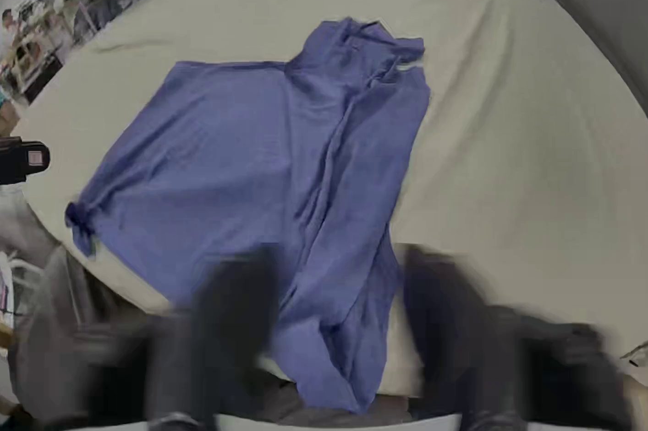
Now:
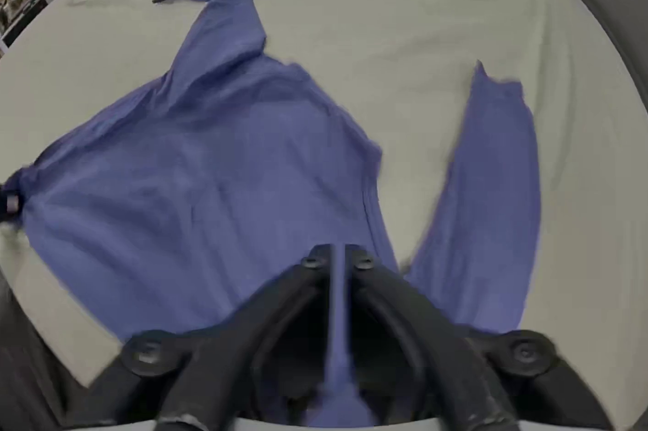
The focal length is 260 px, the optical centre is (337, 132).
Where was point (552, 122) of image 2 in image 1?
[487, 63]
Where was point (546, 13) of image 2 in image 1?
out of view
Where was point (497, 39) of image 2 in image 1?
[441, 21]
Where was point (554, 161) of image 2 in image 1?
[490, 84]
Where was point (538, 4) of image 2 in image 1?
out of view
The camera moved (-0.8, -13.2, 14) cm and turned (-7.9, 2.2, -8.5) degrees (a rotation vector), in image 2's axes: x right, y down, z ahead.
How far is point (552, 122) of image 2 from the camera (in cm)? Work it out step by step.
Same point in image 1: (487, 63)
Lens distortion: too large to triangulate
Depth ≈ 27.7 cm
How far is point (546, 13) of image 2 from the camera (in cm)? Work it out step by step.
Same point in image 1: out of view, so can't triangulate
Depth ≈ 45.9 cm
